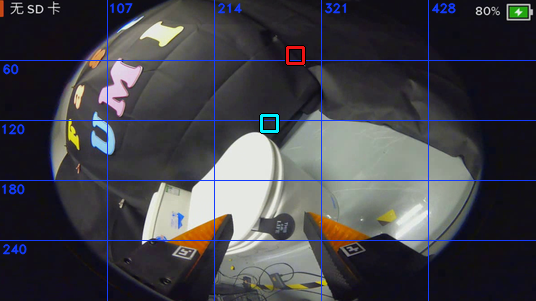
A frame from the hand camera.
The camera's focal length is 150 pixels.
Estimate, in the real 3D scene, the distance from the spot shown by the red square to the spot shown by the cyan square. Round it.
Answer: Roughly 48cm in a straight line.
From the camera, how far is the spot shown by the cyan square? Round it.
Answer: 83cm or so.
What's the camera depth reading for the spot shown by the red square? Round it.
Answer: It's 64cm away.
